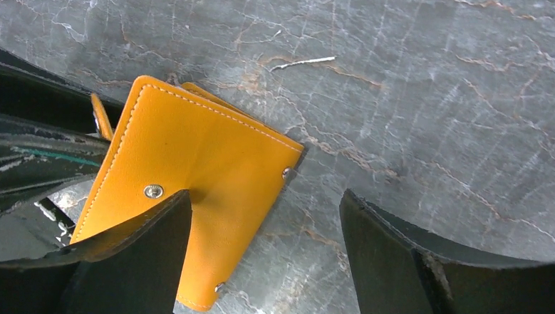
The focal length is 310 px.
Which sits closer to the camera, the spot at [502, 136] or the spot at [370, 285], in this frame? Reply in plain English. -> I'd say the spot at [370, 285].
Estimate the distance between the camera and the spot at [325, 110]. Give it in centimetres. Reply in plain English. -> The depth is 16.0 cm.
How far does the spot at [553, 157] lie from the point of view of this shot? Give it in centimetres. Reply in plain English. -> It's roughly 14.4 cm from the lens.
